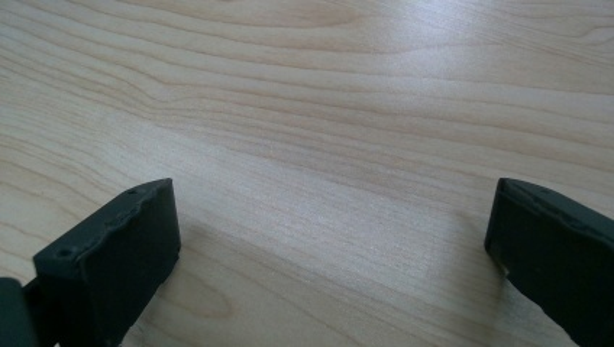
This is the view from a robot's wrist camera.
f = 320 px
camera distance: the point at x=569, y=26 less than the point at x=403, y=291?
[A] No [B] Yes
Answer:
A
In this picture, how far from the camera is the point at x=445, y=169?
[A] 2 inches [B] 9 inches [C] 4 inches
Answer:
C
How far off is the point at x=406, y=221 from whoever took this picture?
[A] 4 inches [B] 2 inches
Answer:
A
